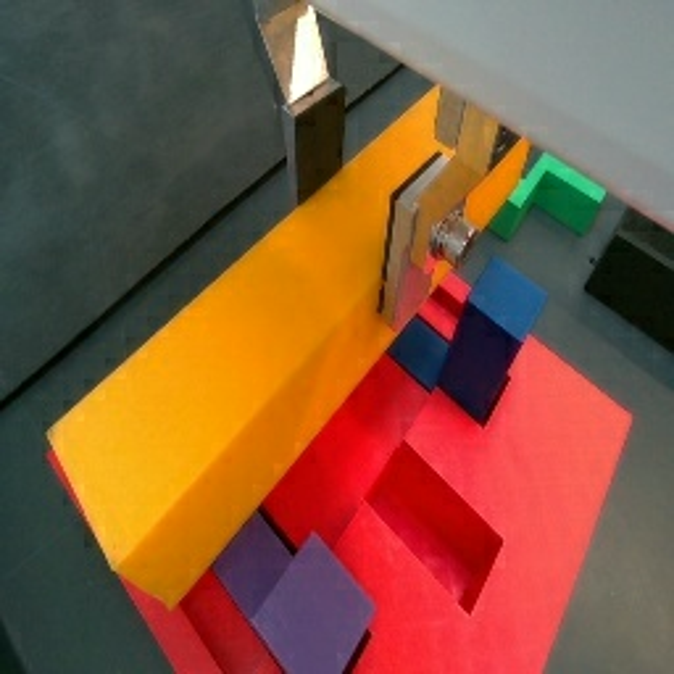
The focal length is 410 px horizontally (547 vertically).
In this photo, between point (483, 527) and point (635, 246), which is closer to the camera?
point (483, 527)

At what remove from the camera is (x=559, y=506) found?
0.21 metres

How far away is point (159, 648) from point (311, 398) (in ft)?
0.56

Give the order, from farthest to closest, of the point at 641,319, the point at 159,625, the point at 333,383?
the point at 641,319 → the point at 159,625 → the point at 333,383

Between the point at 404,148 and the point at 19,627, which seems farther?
the point at 19,627

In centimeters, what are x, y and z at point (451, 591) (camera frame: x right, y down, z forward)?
(6.9, 10.6, 23.1)

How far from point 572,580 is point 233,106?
1.188 feet

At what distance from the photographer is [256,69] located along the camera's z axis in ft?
1.25

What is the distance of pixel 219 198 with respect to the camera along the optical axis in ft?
1.20

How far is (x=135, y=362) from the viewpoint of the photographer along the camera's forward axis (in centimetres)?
11.1

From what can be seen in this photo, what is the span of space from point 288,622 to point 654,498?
10.34 inches

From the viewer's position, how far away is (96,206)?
309mm

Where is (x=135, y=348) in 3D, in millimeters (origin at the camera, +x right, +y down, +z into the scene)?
(-145, 5, 308)

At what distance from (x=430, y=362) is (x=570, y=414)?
0.08 m

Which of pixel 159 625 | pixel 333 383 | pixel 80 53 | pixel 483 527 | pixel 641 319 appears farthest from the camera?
pixel 641 319

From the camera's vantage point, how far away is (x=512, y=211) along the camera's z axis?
0.35 metres

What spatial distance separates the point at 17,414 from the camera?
0.926ft

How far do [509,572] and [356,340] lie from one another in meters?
0.13

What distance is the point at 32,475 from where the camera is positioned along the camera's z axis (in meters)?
0.26

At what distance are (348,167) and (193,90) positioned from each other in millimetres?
256

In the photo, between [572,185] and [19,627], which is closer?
[19,627]

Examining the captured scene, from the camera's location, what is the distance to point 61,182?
0.971 feet

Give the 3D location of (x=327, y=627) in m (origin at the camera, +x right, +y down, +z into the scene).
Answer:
(0.000, 0.071, 0.134)
